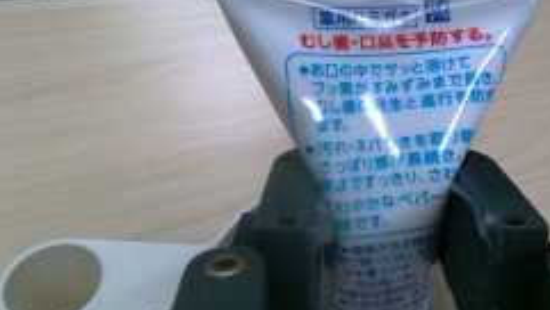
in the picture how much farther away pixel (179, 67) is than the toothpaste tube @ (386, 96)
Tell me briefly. 25.0 centimetres, approximately.
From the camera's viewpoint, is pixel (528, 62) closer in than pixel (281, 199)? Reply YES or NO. NO
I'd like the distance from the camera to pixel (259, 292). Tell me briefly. Close to 6.5 centimetres.
